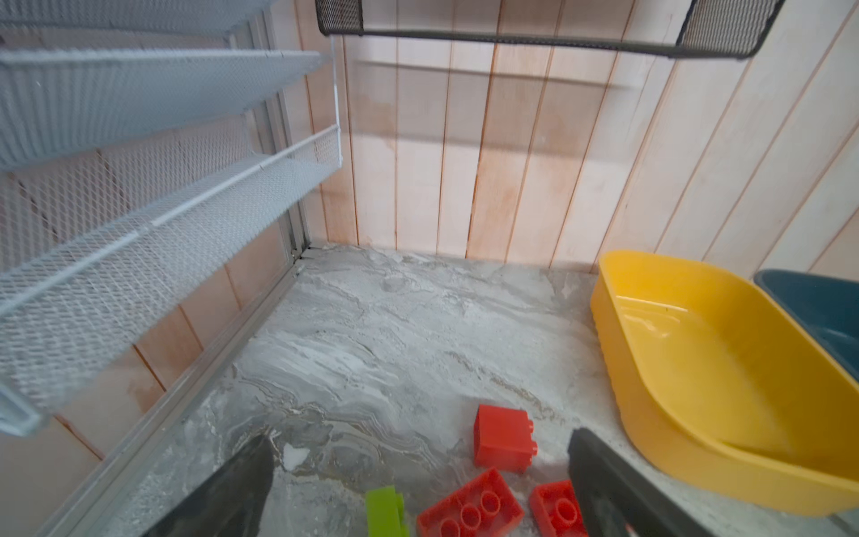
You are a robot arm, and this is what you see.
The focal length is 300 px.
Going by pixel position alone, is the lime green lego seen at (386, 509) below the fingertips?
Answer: yes
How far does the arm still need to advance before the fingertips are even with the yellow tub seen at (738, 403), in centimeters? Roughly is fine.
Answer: approx. 14 centimeters
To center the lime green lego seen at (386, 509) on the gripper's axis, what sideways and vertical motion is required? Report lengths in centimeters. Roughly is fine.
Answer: left 2 centimeters / down 12 centimeters
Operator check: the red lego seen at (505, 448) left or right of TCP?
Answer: right
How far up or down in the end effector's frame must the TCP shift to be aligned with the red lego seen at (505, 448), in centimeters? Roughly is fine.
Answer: down 12 centimeters
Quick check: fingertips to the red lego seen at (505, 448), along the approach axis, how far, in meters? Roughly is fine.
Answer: approx. 0.08 meters
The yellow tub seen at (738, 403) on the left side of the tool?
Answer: no
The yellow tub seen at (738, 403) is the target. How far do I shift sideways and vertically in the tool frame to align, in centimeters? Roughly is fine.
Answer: right 30 centimeters / down 14 centimeters
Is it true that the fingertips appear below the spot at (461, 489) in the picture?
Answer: no
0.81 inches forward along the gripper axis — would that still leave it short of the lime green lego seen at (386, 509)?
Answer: yes
